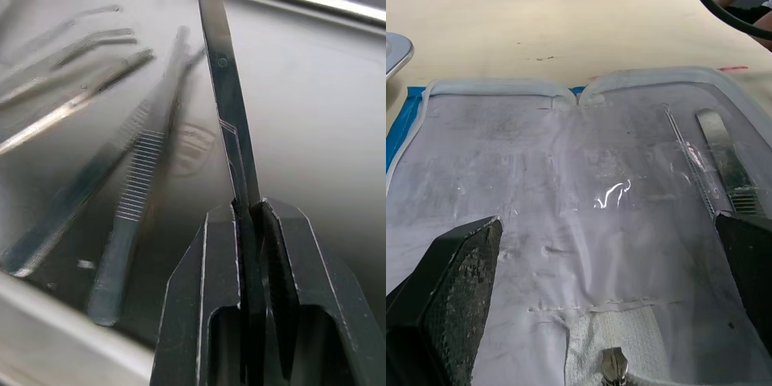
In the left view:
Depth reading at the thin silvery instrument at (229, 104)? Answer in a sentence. Its depth is about 100 millimeters.
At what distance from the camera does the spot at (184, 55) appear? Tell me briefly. About 164 millimeters from the camera.
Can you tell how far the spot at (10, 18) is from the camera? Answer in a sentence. I'd say 173 millimeters.
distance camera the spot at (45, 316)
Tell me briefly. 120 millimeters.
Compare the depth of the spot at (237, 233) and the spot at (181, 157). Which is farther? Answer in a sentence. My answer is the spot at (181, 157).
